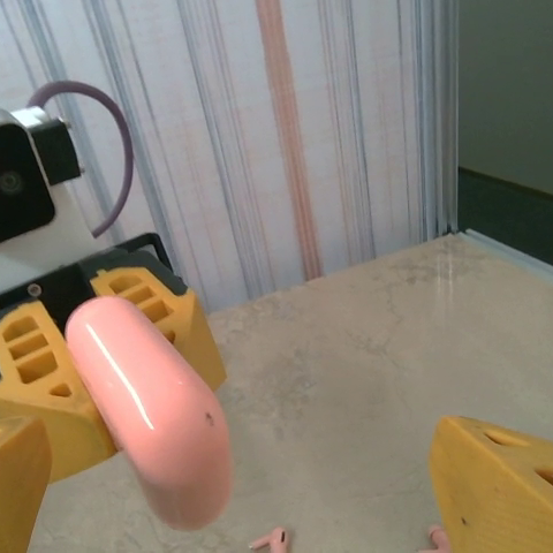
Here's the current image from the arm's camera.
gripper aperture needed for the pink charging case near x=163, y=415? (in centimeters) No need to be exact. 2 centimeters
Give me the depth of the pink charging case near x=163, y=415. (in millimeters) 91 millimeters
